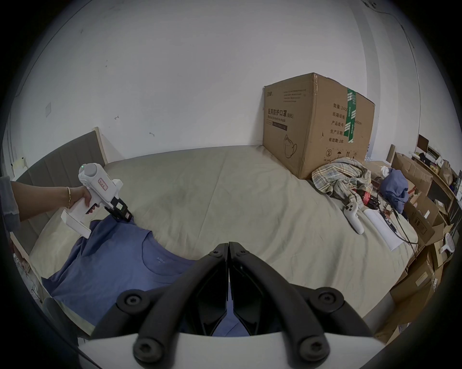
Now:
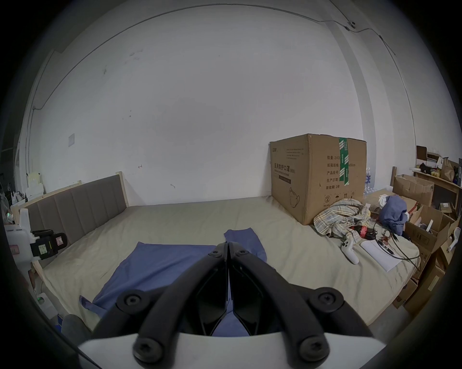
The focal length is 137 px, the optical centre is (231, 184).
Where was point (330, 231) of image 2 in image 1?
[331, 189]
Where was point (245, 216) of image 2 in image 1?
[232, 164]
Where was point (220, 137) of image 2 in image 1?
[207, 77]
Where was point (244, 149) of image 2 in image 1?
[234, 91]
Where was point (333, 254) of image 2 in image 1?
[335, 218]
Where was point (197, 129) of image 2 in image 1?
[180, 69]
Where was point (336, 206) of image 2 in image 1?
[338, 162]
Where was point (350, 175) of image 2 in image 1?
[355, 133]
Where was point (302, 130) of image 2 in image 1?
hidden
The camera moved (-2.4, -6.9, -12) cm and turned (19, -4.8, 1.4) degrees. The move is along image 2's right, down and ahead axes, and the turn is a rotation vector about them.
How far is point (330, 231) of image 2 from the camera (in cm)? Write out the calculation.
In image 1: (331, 189)
Lens distortion: too large to triangulate
Depth ≈ 51.1 cm
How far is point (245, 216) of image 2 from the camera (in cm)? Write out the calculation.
In image 1: (232, 164)
Lens distortion: small
Without the rotation = (232, 164) rotated by (-19, 4.8, -1.4) degrees = (244, 210)
Shift in y = 210 - 216 = -6 px, too small to triangulate
Depth ≈ 86.2 cm
